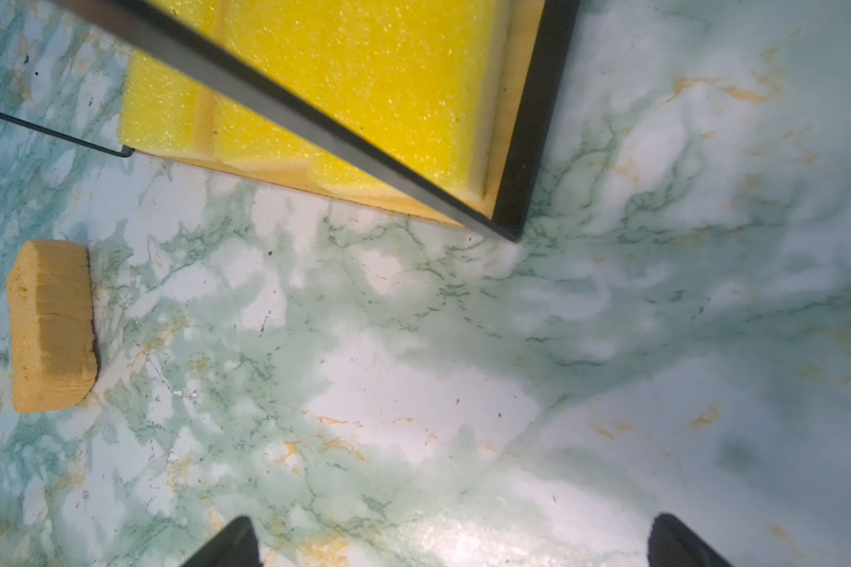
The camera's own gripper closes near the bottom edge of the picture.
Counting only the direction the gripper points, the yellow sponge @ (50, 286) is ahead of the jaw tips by 211 mm.
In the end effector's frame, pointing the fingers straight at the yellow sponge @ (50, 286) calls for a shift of 292 mm left and 31 mm down.
